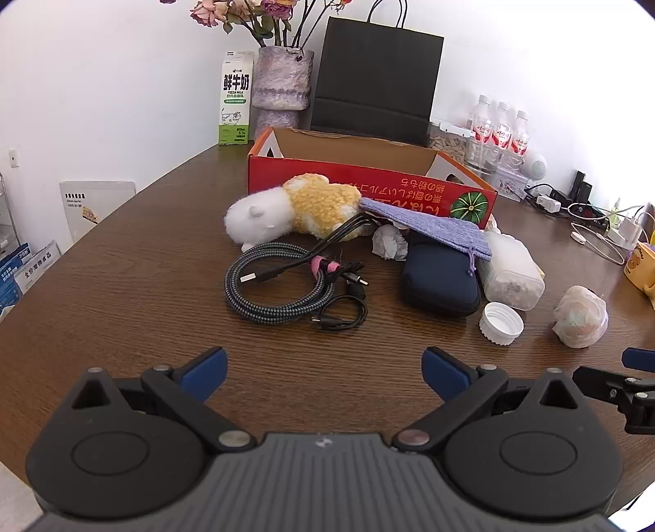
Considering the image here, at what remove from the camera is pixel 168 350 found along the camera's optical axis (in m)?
0.184

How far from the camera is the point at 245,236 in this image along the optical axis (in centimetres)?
27.6

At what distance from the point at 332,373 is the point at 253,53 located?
69.4cm

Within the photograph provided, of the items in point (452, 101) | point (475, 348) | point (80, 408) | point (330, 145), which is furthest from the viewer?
point (452, 101)

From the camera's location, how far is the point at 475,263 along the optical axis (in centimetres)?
29.6

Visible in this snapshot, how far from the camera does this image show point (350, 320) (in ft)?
0.756

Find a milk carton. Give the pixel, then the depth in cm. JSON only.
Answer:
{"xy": [235, 103], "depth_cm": 59.6}

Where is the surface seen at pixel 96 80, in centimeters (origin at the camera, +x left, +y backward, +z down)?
(72.2, -61.0, -61.5)

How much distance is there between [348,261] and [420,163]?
338mm

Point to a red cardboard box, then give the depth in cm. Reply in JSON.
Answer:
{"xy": [368, 184], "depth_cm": 34.2}

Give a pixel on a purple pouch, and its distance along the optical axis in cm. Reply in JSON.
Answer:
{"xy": [430, 227], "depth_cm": 27.2}

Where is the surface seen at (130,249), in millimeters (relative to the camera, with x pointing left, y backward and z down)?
(201, -270, -26)

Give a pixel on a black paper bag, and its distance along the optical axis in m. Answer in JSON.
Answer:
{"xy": [376, 77], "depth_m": 0.538}

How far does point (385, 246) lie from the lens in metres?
0.295

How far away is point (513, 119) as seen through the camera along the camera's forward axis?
0.611 metres

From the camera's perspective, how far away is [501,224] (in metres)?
0.464

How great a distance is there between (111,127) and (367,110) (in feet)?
2.565

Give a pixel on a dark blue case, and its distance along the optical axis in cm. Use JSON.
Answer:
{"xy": [441, 278], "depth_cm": 24.1}

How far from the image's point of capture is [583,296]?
208 millimetres

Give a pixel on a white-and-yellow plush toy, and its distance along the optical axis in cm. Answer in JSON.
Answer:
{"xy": [295, 208], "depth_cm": 28.6}

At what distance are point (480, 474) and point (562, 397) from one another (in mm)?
49

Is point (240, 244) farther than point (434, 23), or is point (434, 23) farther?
point (434, 23)

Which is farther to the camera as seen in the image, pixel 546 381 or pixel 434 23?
pixel 434 23
